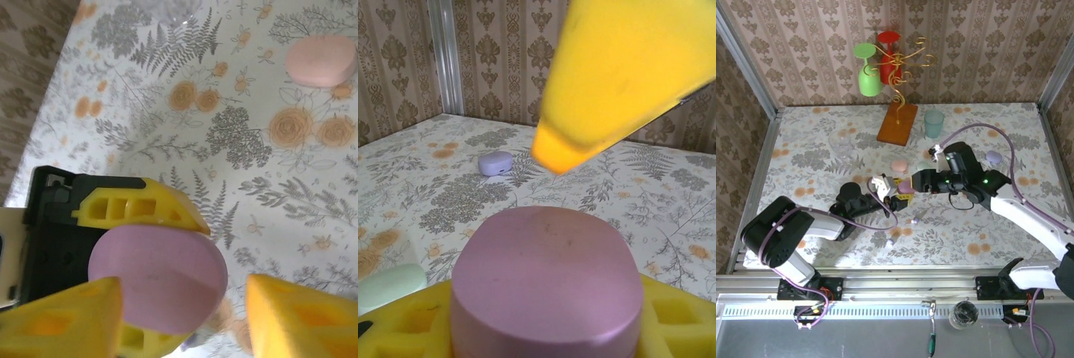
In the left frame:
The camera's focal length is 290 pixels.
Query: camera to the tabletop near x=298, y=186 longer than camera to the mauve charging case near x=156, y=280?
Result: yes
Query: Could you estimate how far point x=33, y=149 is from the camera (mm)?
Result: 576 millimeters
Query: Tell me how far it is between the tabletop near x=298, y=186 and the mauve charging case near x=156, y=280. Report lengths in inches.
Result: 7.6 inches
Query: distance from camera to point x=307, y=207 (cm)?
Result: 25.6 centimeters
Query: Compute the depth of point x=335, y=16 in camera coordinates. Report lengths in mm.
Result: 275 millimeters
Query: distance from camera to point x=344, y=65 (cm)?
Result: 23.7 centimeters
